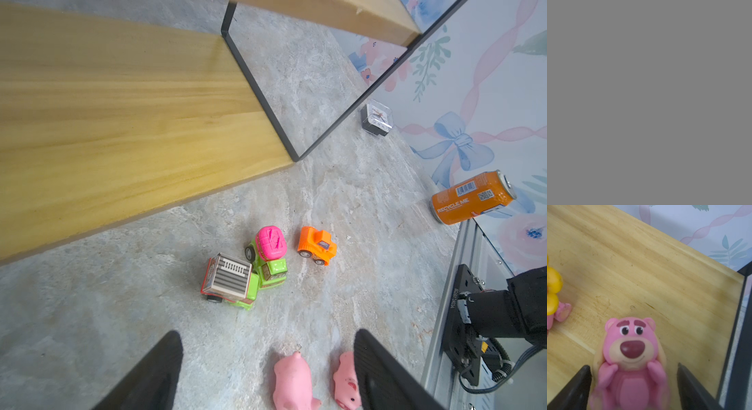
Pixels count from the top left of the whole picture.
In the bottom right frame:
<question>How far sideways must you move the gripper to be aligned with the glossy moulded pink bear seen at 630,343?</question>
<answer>Left 0.1 centimeters.</answer>
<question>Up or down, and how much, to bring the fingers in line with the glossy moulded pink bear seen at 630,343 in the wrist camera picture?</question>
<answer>Up 2.7 centimeters.</answer>
